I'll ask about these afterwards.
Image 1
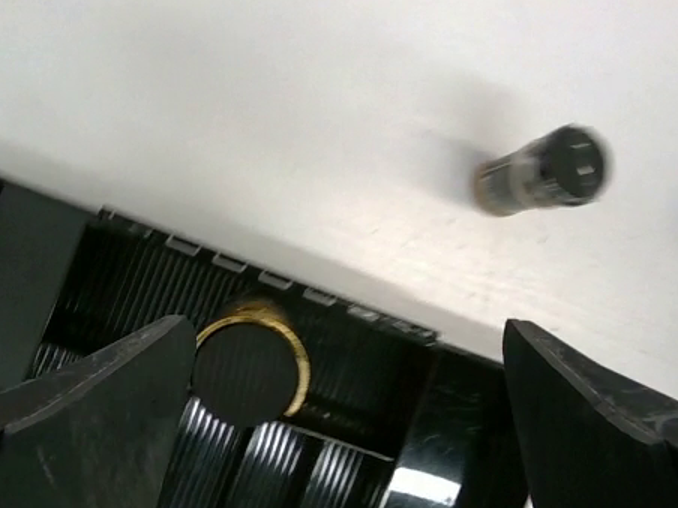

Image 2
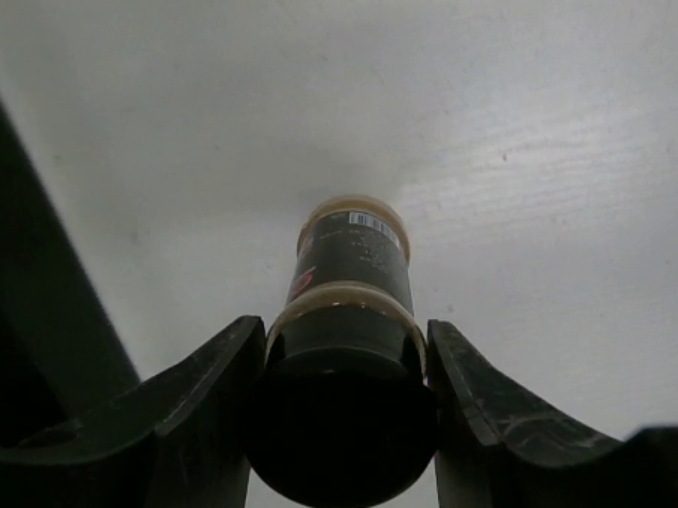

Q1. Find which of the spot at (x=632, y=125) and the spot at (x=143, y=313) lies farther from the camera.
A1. The spot at (x=143, y=313) is the farther one.

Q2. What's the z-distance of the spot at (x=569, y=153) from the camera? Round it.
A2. 0.24m or so.

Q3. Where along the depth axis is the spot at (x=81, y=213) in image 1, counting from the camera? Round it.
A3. Around 0.33m.

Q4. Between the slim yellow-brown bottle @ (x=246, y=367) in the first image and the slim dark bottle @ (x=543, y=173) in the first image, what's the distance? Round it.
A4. Best guess: 0.19m.

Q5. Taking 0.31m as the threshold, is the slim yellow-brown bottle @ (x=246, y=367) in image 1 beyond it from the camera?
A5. nope

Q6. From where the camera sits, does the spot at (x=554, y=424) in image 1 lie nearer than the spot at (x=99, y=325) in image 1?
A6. yep

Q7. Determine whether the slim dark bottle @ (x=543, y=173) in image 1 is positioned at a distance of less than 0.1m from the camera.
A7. nope

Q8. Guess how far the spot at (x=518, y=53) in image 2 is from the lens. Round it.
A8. I'd estimate 0.22m.

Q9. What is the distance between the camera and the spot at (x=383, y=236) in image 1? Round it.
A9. 0.39m.

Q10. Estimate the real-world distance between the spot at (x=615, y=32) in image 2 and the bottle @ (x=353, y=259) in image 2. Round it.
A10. It's about 0.14m.

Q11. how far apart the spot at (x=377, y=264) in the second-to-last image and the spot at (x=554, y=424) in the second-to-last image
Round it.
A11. I get 0.29m.

